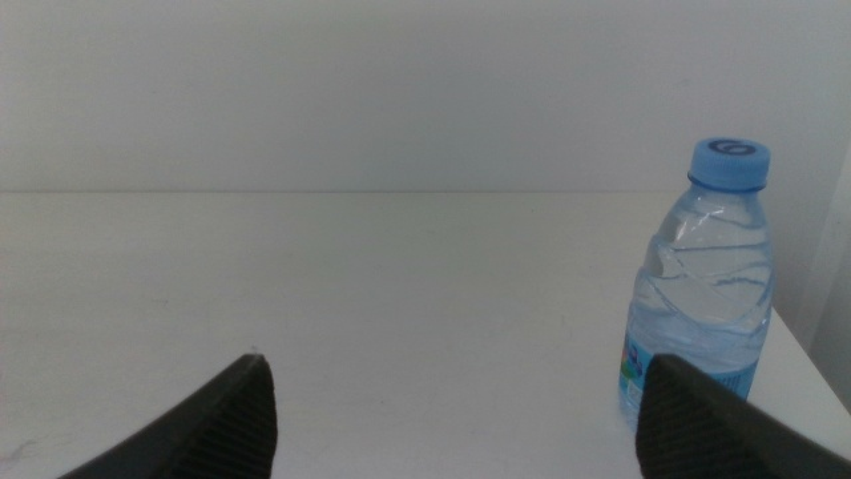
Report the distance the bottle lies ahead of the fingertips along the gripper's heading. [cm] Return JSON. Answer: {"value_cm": 14.3}
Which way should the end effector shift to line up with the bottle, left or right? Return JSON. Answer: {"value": "right"}
